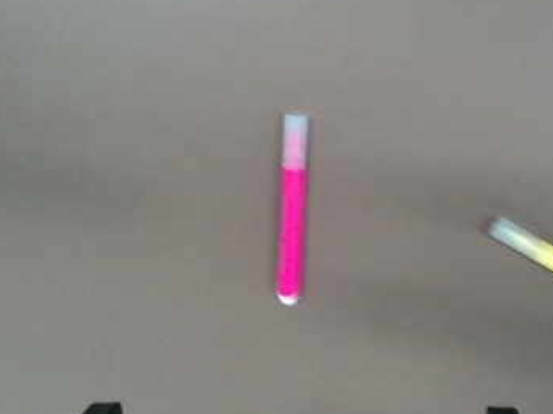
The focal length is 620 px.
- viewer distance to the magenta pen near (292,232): 41.5 cm
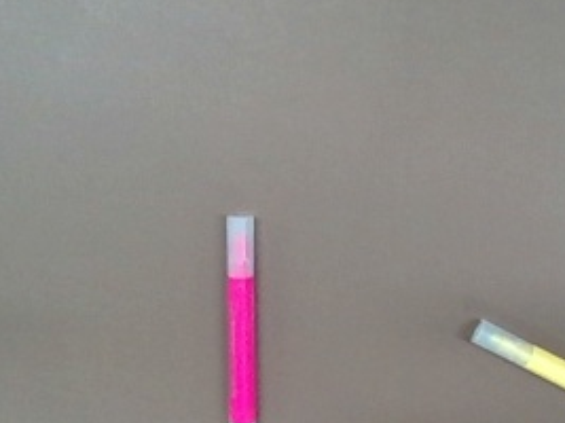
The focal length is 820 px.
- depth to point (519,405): 48.2 cm
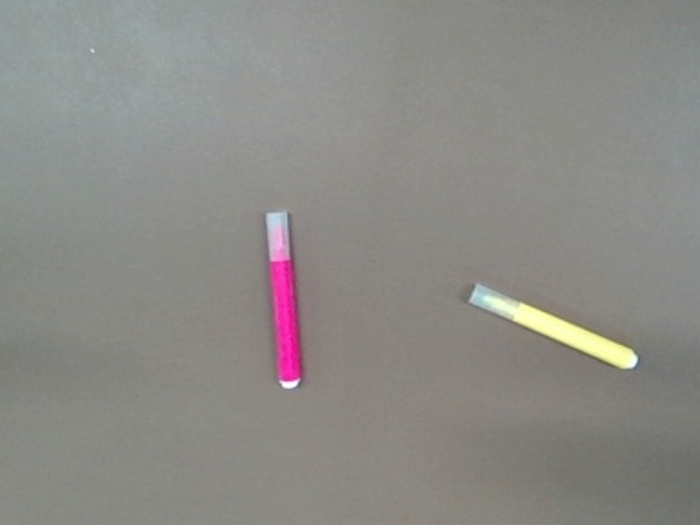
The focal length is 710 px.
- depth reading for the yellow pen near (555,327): 50.6 cm
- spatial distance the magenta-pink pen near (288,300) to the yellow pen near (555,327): 19.6 cm
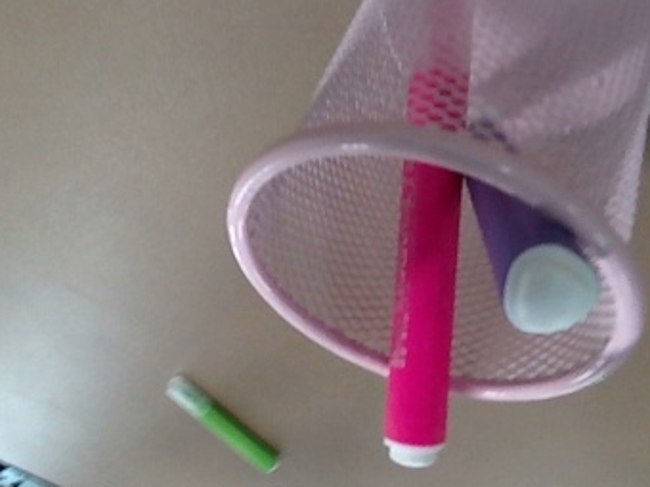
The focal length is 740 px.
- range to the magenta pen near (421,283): 14.9 cm
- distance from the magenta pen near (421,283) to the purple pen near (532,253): 3.5 cm
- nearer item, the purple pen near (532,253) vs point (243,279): the purple pen near (532,253)
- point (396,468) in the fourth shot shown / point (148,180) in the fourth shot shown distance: 29.6 cm
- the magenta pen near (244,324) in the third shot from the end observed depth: 47.7 cm
